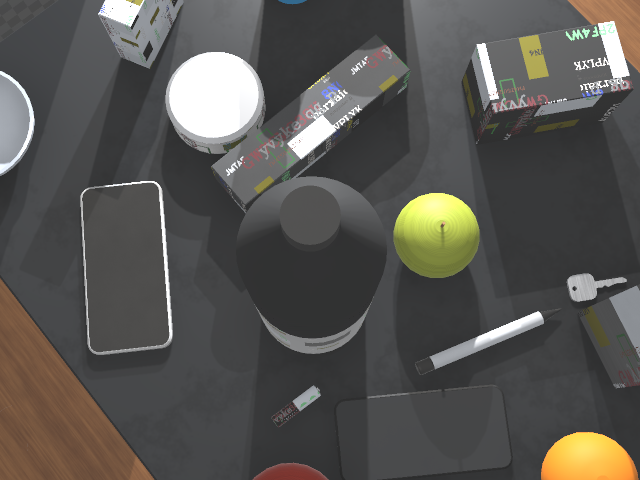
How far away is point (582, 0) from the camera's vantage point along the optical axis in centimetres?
163.1

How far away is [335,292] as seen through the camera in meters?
0.453

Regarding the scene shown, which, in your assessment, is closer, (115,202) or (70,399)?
(115,202)

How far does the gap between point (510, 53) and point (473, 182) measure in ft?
0.386

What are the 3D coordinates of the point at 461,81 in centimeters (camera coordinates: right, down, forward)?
(12.8, -14.4, 75.2)

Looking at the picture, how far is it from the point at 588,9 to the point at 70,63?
1188 mm

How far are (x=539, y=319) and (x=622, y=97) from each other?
197 millimetres

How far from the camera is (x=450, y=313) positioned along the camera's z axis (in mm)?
707

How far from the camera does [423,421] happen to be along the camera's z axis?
2.227ft

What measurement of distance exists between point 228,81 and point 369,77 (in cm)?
12.2

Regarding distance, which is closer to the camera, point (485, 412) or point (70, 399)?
point (485, 412)

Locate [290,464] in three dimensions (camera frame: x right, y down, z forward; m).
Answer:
(-0.023, 0.172, 0.635)

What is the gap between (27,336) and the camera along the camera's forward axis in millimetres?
1483

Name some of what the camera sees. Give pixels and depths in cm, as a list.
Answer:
- can (215, 102): 71.2 cm
- phone (125, 268): 70.7 cm

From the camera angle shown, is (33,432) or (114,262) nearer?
(114,262)

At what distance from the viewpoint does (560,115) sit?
2.303 feet

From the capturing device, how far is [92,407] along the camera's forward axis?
145.5 centimetres

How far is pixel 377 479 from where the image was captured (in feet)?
2.194
